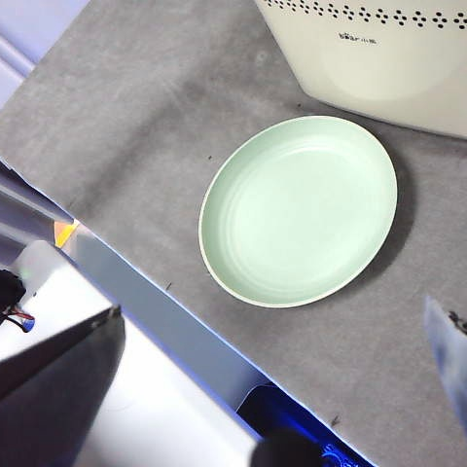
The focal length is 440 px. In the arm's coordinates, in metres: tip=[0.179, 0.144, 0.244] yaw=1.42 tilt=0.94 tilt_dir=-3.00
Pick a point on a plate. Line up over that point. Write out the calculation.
Plate: pixel (297, 208)
Spot straight below the gripper: (393, 414)
Error right in the image ≈ -0.068 m
Error up in the image ≈ 0.188 m
Image right, in the arm's axes = (cos(yaw), sin(yaw)) = (cos(1.42), sin(1.42)) = (0.150, 0.989)
Image up, in the arm's axes = (-sin(yaw), cos(yaw)) = (-0.989, 0.150)
Move = error right × image right + error up × image up = -0.068 × (0.150, 0.989) + 0.188 × (-0.989, 0.150) = (-0.196, -0.039) m
New position = tip + move = (0.179, 0.144) + (-0.196, -0.039) = (-0.017, 0.105) m
Distance to move = √((-0.196)² + (-0.039)²) = 0.200 m
Lined up to begin with (within 0.02 m)? 0.200 ≥ 0.02, so no
